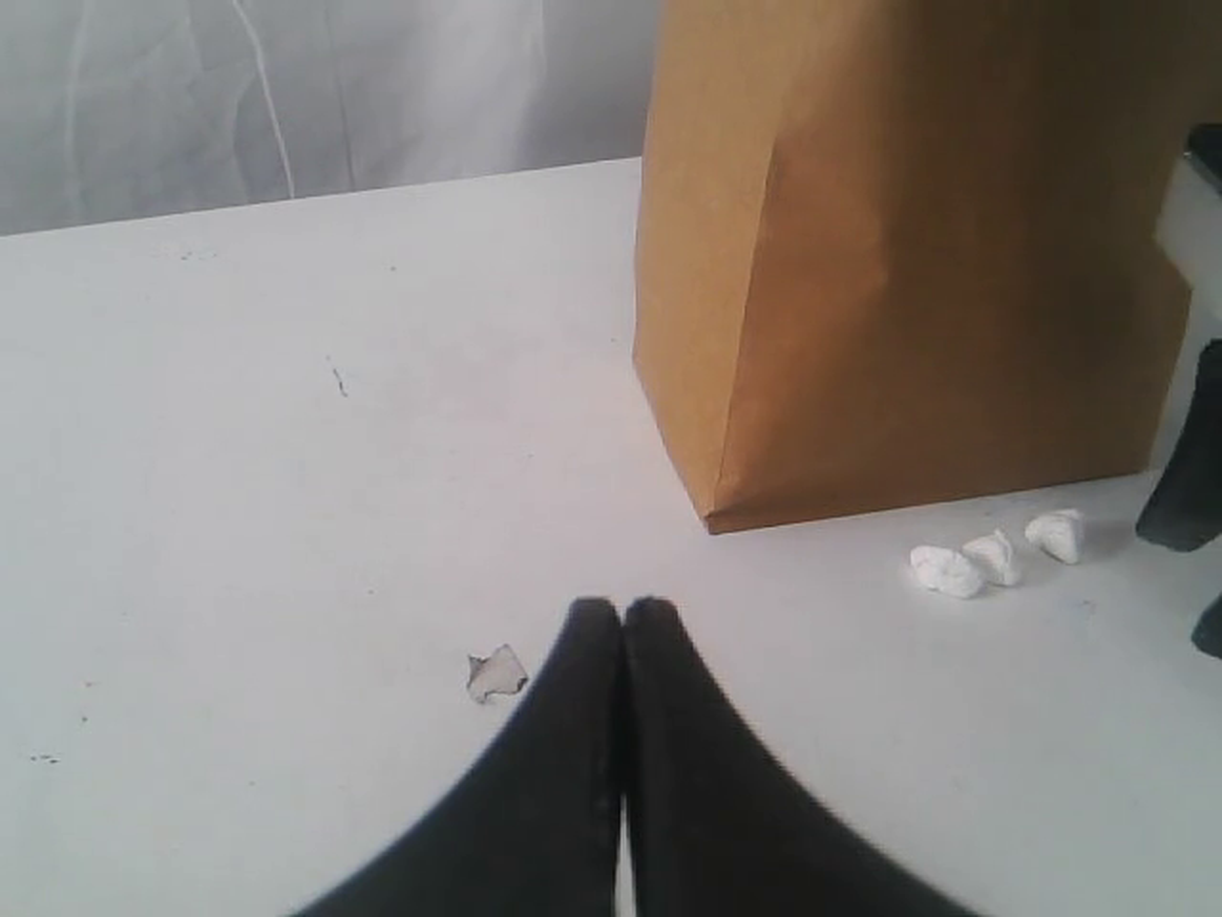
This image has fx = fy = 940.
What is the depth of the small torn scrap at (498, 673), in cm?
31.9
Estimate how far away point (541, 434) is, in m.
0.454
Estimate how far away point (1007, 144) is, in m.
0.305
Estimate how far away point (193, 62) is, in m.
0.692
